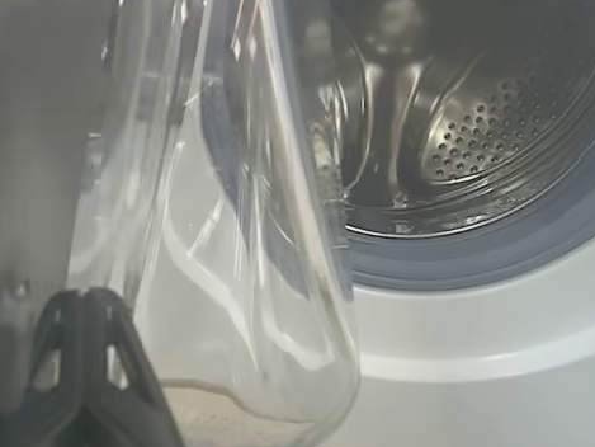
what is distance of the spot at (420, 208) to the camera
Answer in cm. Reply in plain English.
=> From the viewpoint of this photo, the spot at (420, 208) is 56.3 cm away.
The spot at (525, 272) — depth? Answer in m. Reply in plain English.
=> From the lens, the spot at (525, 272) is about 0.549 m away.
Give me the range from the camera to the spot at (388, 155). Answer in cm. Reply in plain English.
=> The distance between the lens and the spot at (388, 155) is 55.5 cm.
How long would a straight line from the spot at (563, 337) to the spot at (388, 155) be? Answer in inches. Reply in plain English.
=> distance from the spot at (563, 337) to the spot at (388, 155) is roughly 7.4 in
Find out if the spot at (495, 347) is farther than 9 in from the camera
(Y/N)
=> Y
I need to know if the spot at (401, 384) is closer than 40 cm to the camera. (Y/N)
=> N
